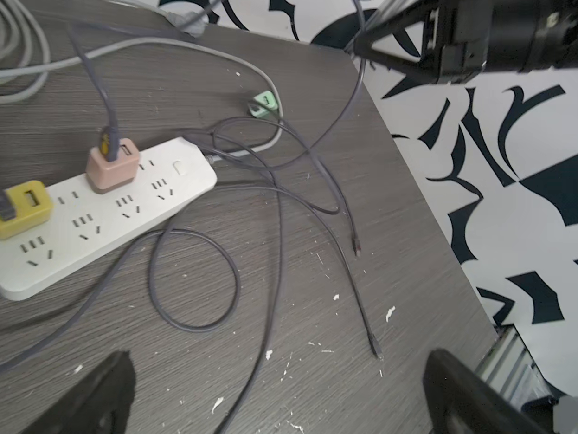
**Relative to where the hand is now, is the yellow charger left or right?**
Left

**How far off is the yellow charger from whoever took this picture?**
23.2 cm

